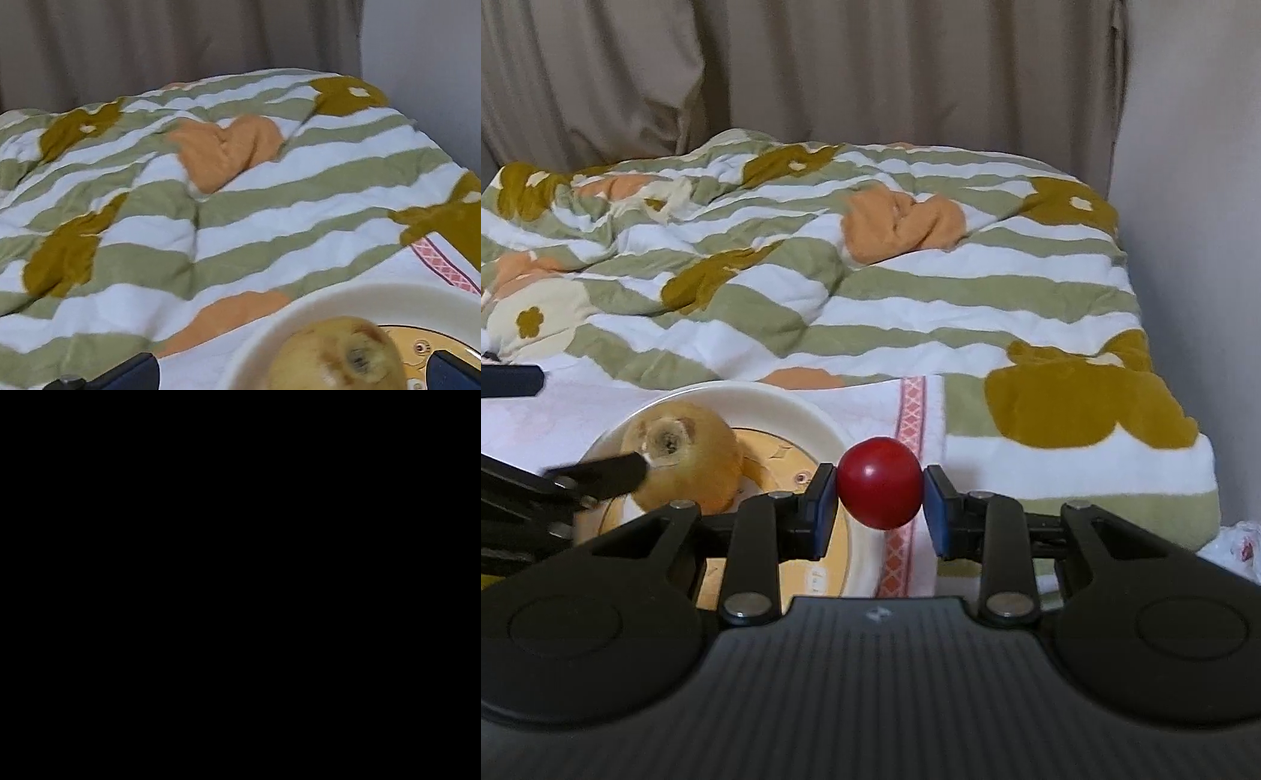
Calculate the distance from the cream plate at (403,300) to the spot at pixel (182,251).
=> 15.4 inches
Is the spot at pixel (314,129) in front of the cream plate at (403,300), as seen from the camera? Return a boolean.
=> False
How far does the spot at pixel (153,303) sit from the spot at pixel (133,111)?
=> 23.9 inches
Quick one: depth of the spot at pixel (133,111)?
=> 38.4 inches
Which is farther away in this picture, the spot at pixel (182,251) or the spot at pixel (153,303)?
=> The spot at pixel (182,251)
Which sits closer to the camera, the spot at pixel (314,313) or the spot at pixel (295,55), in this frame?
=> The spot at pixel (314,313)
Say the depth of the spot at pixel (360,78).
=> 49.3 inches
